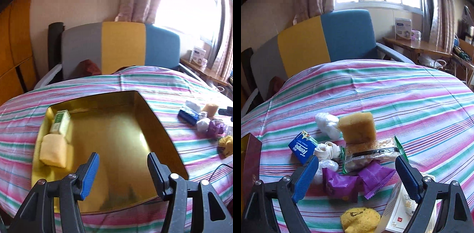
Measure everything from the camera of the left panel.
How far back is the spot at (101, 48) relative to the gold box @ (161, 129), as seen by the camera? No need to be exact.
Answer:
59 cm
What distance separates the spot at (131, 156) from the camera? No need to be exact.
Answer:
23 cm
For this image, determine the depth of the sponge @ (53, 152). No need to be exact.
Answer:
19 cm
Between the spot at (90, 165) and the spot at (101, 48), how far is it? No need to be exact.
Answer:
96 cm
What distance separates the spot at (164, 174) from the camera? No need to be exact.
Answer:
7 cm
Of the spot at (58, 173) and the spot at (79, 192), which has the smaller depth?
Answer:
The spot at (79, 192)
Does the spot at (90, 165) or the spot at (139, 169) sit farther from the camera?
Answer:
The spot at (139, 169)
